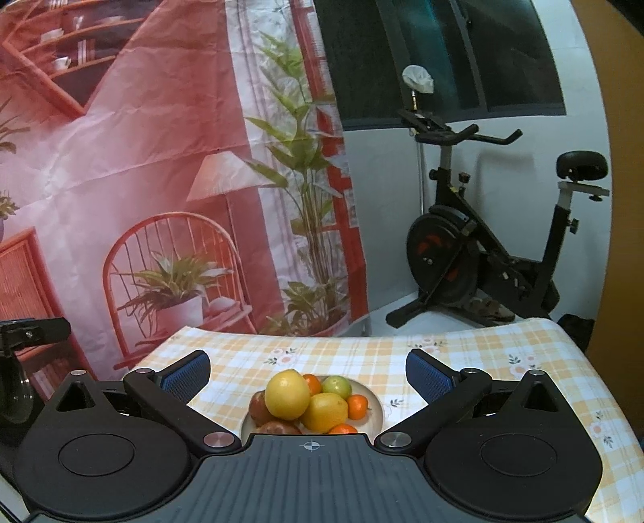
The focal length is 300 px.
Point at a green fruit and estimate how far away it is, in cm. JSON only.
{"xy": [337, 386], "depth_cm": 39.8}
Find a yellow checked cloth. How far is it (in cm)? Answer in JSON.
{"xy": [362, 357], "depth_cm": 52.3}
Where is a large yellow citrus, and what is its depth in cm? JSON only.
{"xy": [287, 394], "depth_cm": 33.3}
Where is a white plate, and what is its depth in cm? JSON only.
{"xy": [376, 414], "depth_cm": 36.7}
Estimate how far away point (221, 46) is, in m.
0.674
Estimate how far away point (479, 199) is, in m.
1.315
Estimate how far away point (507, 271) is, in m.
0.869
